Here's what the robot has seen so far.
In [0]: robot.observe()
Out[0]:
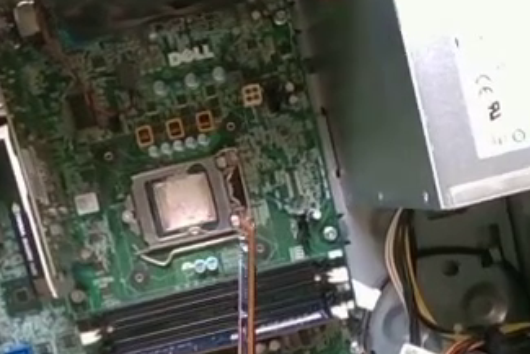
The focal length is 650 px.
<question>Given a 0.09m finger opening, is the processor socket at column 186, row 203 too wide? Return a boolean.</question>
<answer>False</answer>
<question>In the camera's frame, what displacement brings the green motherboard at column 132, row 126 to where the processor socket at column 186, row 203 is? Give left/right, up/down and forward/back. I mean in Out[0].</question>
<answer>0.032m right, 0.046m down and 0.000m back</answer>
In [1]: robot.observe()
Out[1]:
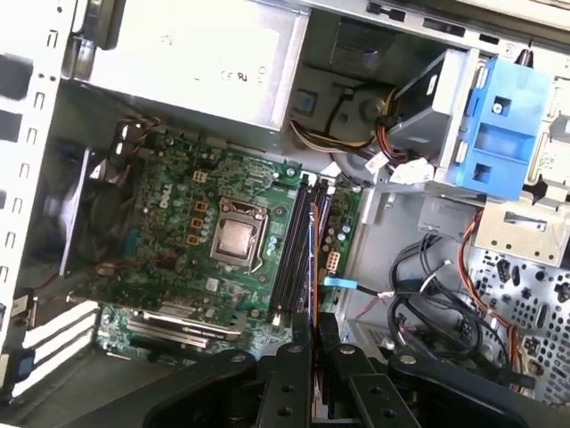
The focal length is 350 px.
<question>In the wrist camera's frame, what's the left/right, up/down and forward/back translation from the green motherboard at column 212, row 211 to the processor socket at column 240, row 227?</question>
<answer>0.029m right, 0.017m down and 0.004m forward</answer>
